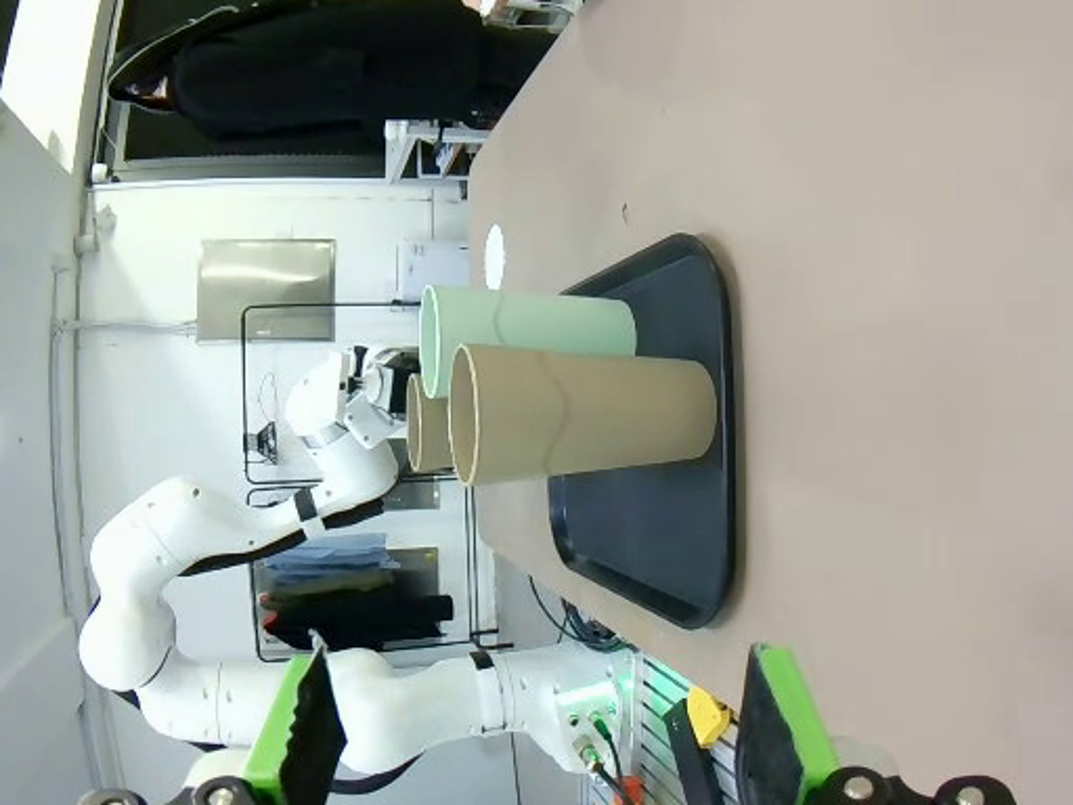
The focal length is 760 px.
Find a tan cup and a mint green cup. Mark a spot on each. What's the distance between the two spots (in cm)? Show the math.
Tan cup: pixel (535, 414), depth ~ 42.6 cm
Mint green cup: pixel (583, 325), depth ~ 56.3 cm
Gap in the image plane ~ 8.4 cm
Depth gap = 56.3 - 42.6 = 13.7 cm
Distance = sqrt(gap in the image plane**2 + depth gap**2) = sqrt(8.4**2 + 13.7**2) = 16.1 cm
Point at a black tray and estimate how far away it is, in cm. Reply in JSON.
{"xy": [648, 531], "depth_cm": 56.5}
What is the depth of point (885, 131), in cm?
30.5
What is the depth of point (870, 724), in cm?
33.3
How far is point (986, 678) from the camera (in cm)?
26.4
